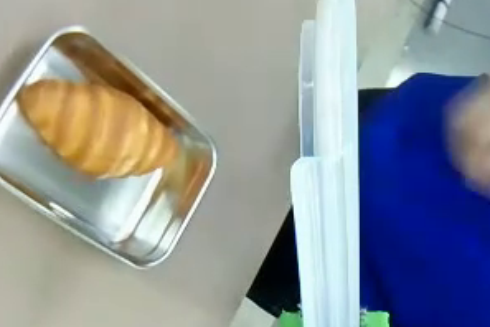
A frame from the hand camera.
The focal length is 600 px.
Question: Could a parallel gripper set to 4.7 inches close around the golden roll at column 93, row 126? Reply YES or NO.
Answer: YES.

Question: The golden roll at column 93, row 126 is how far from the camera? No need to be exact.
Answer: 17 inches.

